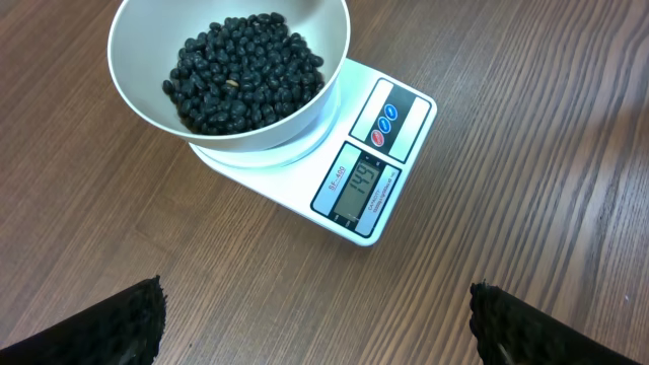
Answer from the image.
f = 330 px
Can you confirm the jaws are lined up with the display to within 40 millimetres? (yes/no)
No.
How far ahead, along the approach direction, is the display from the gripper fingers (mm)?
179 millimetres.
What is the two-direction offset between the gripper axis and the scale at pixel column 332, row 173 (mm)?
6 millimetres right; 43 millimetres down.
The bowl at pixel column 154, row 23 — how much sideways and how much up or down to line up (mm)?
134 millimetres left; 72 millimetres up.
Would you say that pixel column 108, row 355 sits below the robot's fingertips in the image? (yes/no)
Yes.
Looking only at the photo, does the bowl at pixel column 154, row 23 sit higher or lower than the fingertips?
Higher.
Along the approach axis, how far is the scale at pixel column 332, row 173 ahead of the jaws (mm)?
183 millimetres.
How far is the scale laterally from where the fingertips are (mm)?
6 millimetres right.
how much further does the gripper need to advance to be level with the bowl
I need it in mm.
215 millimetres.
